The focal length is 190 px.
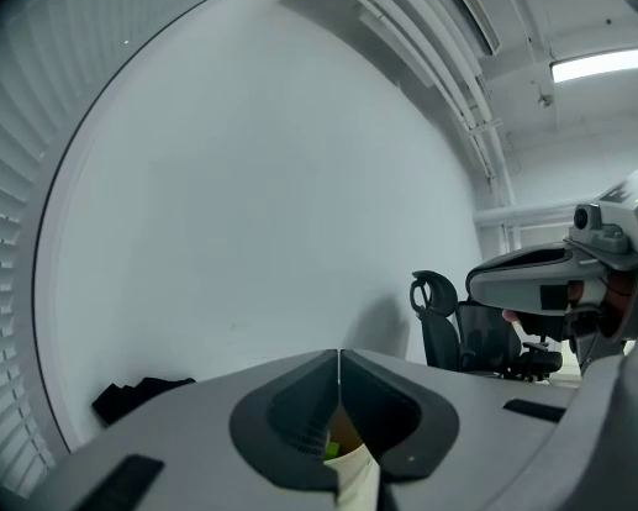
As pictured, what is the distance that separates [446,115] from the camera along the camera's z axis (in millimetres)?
1922

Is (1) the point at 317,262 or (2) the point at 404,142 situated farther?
(2) the point at 404,142

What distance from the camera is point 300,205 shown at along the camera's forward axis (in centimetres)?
64.9

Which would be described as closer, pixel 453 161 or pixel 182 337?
pixel 182 337

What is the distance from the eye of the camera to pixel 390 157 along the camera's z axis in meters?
0.998

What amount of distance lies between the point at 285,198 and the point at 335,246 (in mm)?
255

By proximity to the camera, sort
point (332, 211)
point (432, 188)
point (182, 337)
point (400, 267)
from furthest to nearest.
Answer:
point (432, 188)
point (400, 267)
point (332, 211)
point (182, 337)

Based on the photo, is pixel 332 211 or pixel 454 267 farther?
pixel 454 267

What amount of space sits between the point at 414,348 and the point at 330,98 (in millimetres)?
1484

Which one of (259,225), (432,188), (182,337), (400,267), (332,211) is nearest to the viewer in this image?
(182,337)

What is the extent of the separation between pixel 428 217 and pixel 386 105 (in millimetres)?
889

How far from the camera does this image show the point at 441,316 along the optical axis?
54.1 cm

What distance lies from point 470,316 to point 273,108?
1940 millimetres

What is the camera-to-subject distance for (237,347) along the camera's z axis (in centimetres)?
49.2

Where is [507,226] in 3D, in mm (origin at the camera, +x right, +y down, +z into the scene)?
(2756, -446, 1919)

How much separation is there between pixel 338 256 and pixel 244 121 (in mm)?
599

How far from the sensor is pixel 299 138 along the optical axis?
2.189ft

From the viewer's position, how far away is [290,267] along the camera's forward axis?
609 millimetres

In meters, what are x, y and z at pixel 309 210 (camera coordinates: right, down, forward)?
(-0.037, -0.163, 0.665)

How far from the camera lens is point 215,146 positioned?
0.498 metres

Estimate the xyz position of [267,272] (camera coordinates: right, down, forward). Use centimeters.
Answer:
(-15.9, 5.1, 56.5)

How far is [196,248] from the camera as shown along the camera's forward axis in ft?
1.519

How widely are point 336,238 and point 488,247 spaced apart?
286.6 centimetres
